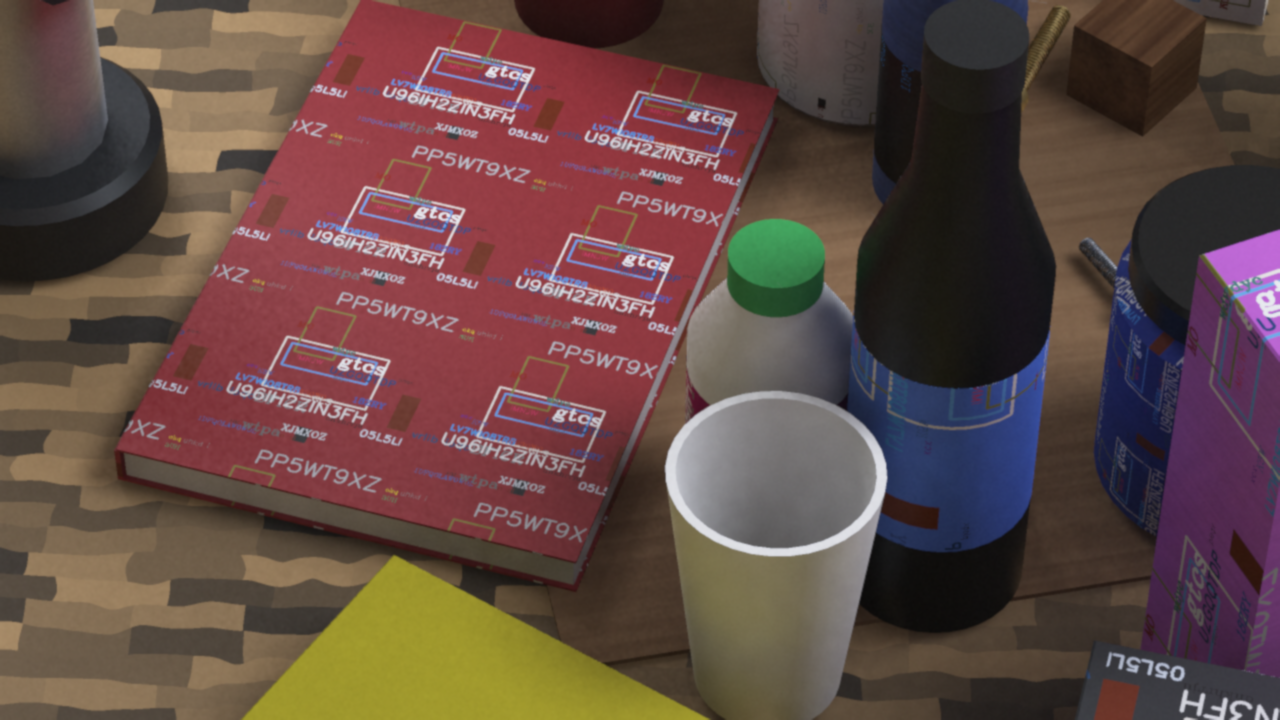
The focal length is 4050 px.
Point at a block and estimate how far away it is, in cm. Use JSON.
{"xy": [1136, 60], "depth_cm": 143.7}
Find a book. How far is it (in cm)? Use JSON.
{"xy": [455, 294], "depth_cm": 138.1}
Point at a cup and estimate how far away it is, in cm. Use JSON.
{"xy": [772, 598], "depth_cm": 121.4}
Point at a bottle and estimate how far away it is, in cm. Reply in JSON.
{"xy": [955, 335], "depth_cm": 119.9}
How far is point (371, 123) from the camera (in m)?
1.44
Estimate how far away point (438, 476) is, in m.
1.32
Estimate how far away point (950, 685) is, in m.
1.29
